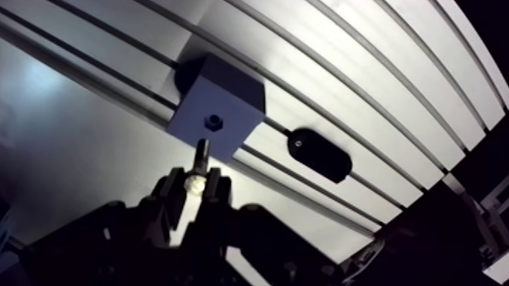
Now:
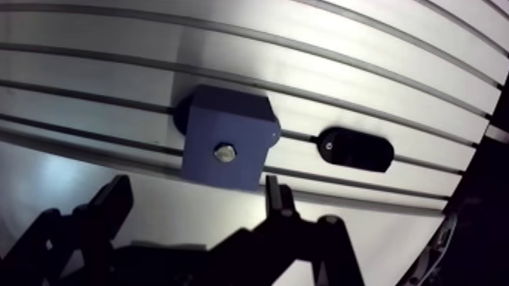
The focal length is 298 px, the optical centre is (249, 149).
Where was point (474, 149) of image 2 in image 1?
[422, 193]
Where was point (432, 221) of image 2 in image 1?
[362, 239]
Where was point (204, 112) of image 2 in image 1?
[208, 82]
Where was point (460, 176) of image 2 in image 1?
[400, 211]
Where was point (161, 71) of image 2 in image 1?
[180, 28]
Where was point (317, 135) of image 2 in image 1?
[291, 130]
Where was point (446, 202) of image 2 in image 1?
[379, 227]
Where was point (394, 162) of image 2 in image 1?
[348, 177]
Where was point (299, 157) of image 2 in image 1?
[268, 143]
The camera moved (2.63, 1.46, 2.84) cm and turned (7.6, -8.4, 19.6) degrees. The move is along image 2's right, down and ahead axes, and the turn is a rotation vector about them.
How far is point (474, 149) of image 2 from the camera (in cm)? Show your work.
Match in image 1: (422, 193)
Lens distortion: too large to triangulate
Depth by eye ~ 35.6 cm
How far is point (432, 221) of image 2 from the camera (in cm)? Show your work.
Match in image 1: (362, 239)
Lens distortion: too large to triangulate
Depth by eye ~ 39.9 cm
